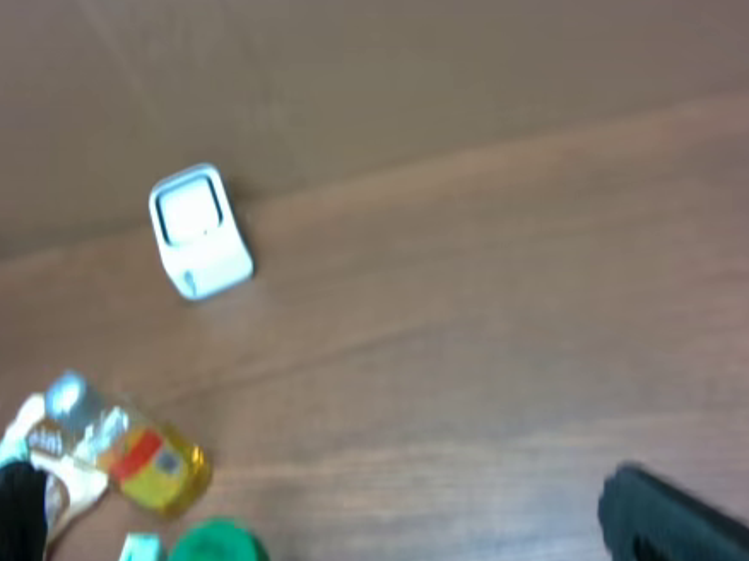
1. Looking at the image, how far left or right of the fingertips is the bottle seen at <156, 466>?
left: 14.1 cm
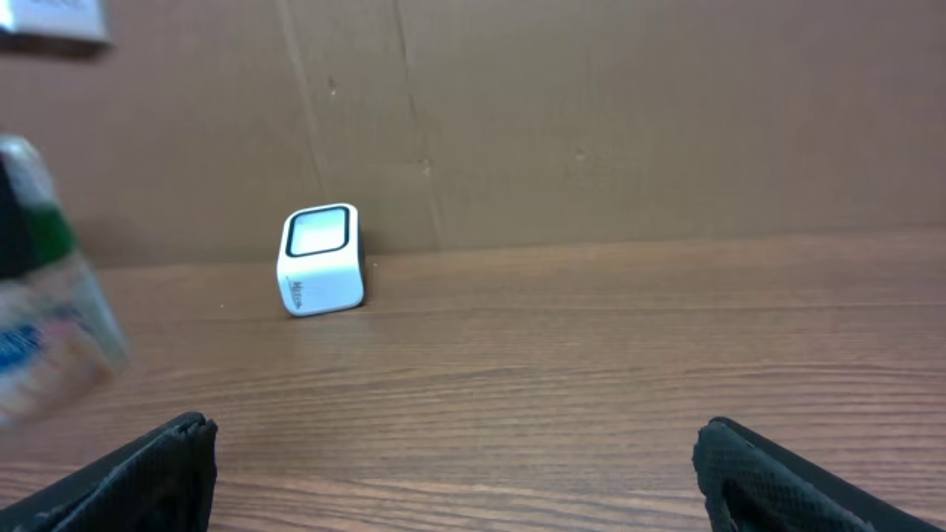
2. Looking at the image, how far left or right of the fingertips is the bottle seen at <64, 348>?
left: 17.6 cm
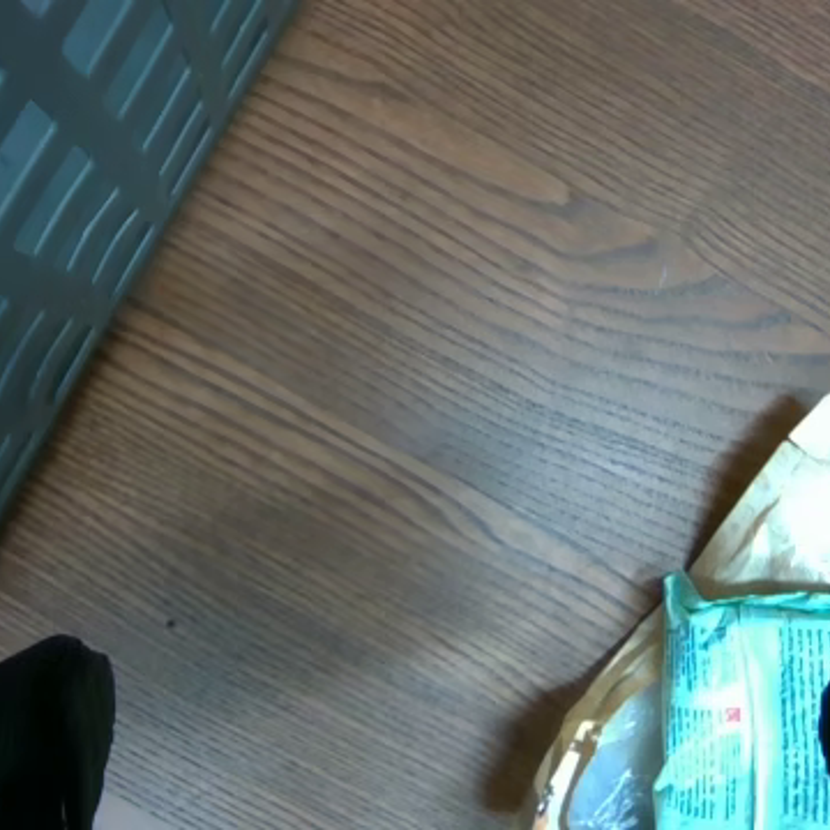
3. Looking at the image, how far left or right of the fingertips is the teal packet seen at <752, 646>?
right: 9.8 cm
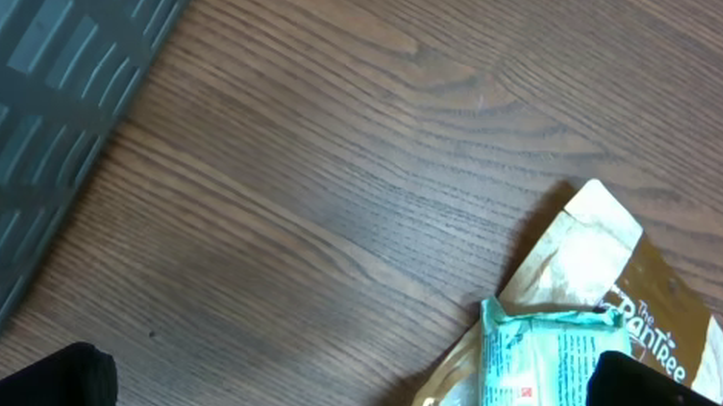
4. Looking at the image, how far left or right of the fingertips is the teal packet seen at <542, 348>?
right: 9.8 cm
